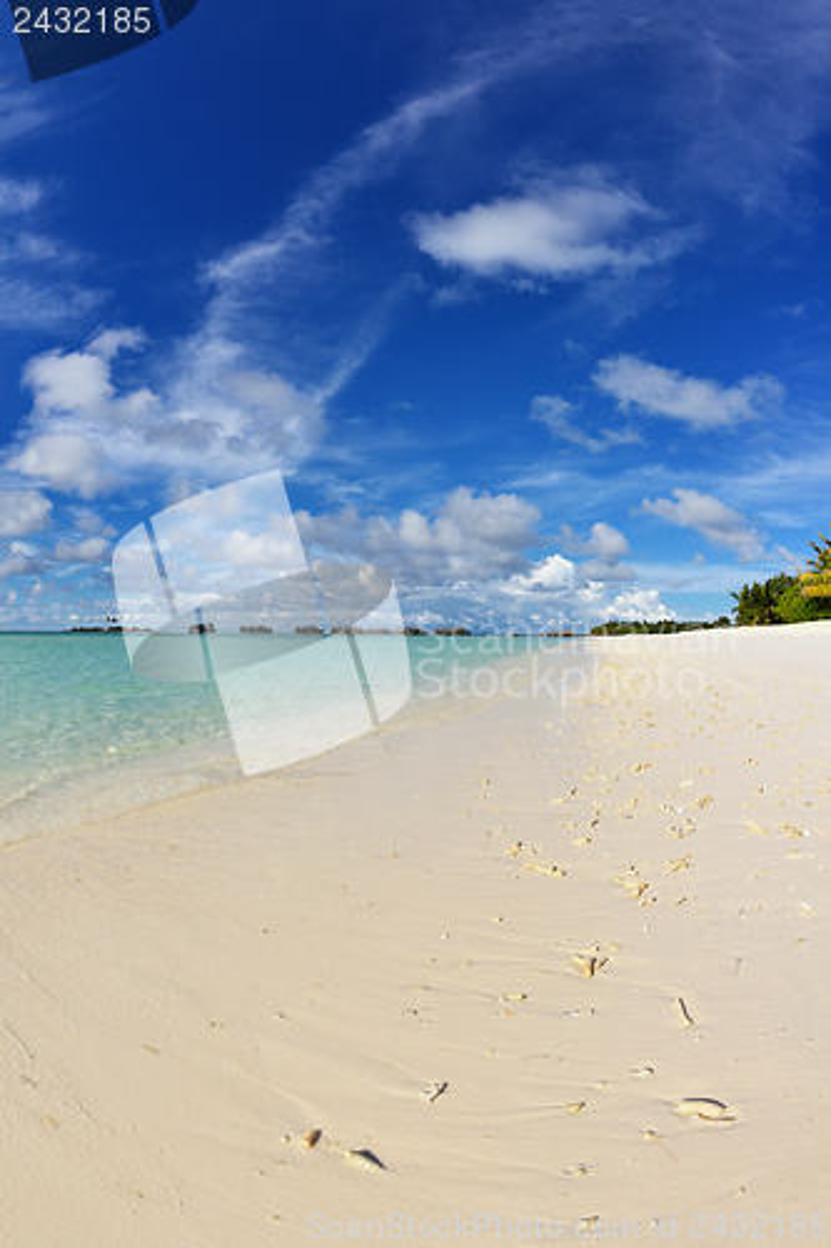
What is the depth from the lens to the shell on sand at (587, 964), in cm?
398.0
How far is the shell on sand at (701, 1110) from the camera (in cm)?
272.6
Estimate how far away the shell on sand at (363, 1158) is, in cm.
258.2
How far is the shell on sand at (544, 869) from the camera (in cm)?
562.1
